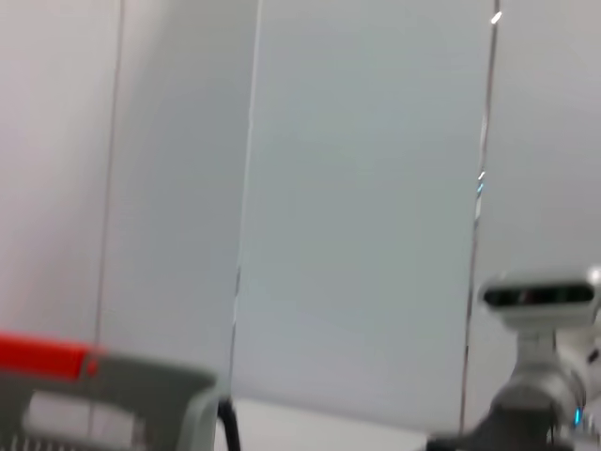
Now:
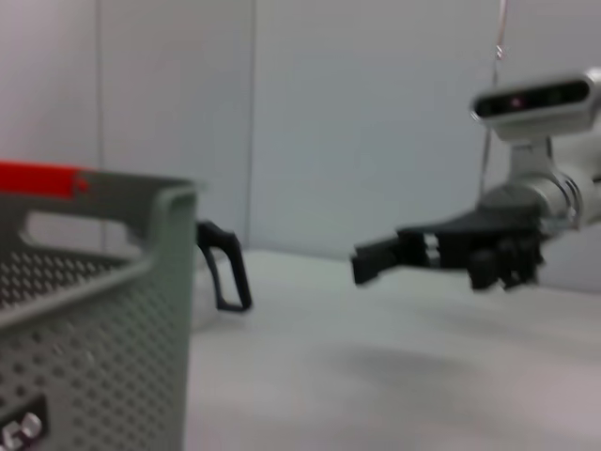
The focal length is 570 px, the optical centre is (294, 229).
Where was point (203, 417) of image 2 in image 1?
out of view
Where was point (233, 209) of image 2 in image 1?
[218, 355]
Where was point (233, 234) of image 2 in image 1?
[229, 400]
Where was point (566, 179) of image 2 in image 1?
[572, 372]
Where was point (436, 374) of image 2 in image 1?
out of view
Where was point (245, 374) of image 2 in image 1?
out of view
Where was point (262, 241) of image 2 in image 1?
[245, 388]
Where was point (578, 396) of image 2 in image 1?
out of view
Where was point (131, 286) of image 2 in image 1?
out of view
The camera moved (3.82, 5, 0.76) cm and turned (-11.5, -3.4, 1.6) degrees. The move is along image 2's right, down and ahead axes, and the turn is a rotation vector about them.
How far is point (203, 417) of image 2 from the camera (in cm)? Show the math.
Match in image 1: out of view, so can't triangulate
Depth ≈ 44.7 cm
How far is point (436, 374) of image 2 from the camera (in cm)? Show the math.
Match in image 1: out of view, so can't triangulate
Depth ≈ 54.0 cm
